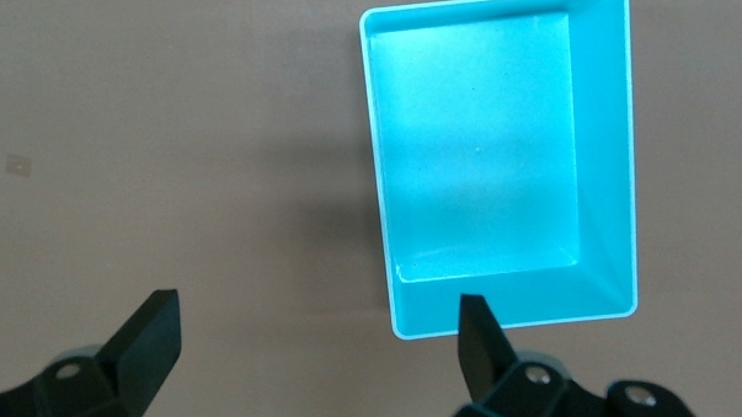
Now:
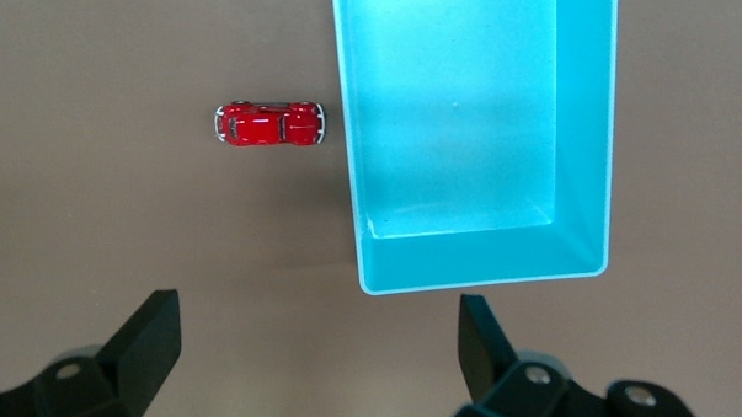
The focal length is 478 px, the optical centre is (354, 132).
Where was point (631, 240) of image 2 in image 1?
[660, 280]
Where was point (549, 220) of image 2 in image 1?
[574, 261]
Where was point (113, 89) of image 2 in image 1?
[154, 141]
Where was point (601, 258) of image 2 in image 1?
[630, 299]
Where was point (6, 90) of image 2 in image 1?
[55, 144]
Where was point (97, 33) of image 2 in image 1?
[141, 90]
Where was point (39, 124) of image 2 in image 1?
[84, 176]
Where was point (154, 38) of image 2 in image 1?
[193, 93]
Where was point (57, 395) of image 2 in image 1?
on the gripper
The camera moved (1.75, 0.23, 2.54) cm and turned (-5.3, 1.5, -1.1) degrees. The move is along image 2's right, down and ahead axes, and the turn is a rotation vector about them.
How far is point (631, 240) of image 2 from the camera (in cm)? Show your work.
In image 1: (660, 280)
Lens distortion: small
Corrected for the turn = (660, 280) rotated by (5.3, -1.5, 1.1) degrees = (633, 236)
Disparity in y = 236 - 240 = -4 px, too small to triangulate
Depth ≈ 56.2 cm
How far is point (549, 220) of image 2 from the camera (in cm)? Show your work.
In image 1: (574, 261)
Lens distortion: small
Corrected for the turn = (574, 261) rotated by (5.3, -1.5, 1.1) degrees = (553, 217)
Disparity in x = 553 - 549 = 4 px, too small to triangulate
Depth ≈ 55.5 cm
